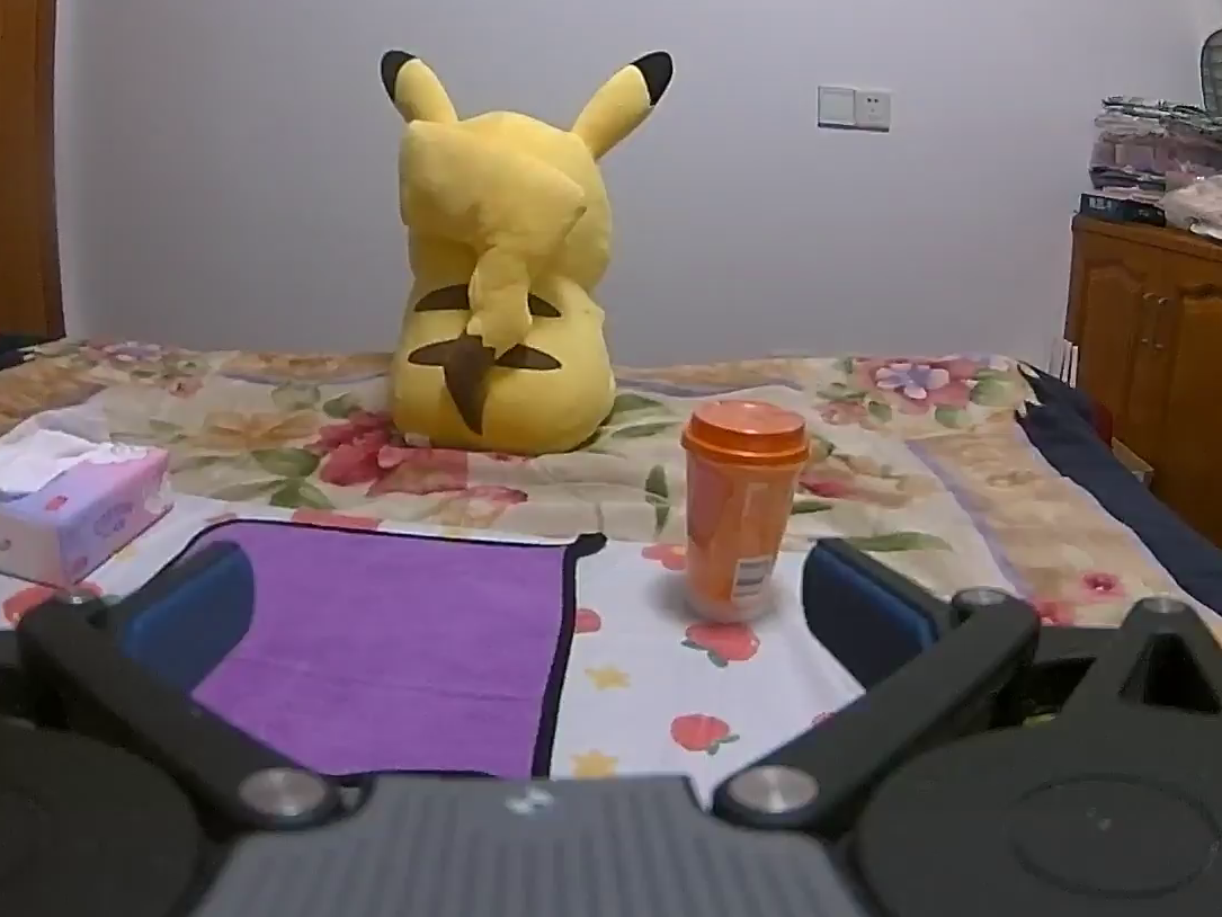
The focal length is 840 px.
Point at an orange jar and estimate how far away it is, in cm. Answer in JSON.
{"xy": [743, 448], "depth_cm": 48.2}
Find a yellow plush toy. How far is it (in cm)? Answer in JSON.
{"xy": [500, 362], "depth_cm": 82.4}
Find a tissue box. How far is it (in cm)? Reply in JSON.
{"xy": [50, 535], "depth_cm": 49.0}
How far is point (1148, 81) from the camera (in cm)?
154.7
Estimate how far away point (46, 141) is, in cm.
183.7
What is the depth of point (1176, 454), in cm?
124.1
